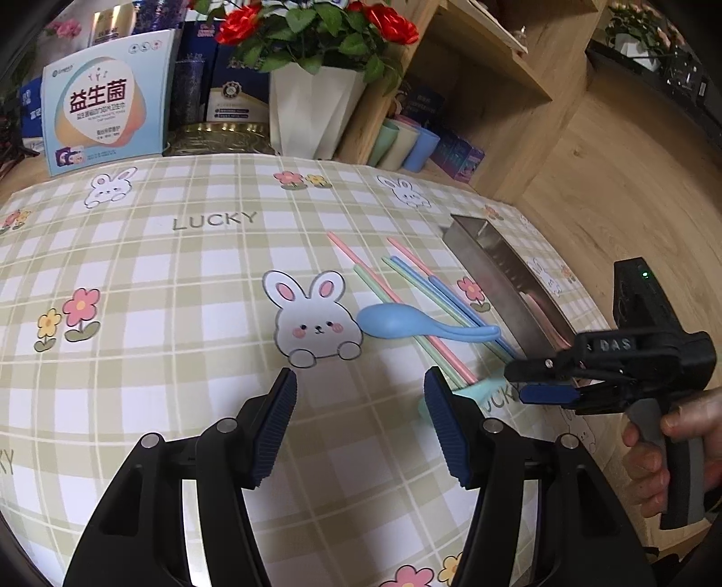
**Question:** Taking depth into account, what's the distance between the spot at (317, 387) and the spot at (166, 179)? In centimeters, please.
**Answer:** Straight line: 31.7 centimeters.

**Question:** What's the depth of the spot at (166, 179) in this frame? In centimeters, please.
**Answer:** I'd say 26.8 centimeters.

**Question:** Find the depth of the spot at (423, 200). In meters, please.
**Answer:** The depth is 0.449 meters.

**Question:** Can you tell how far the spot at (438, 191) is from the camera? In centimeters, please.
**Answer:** Somewhere near 51.1 centimeters.

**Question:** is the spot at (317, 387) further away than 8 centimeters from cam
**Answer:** Yes

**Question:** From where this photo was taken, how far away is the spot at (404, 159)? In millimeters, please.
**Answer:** It's 585 millimeters away.

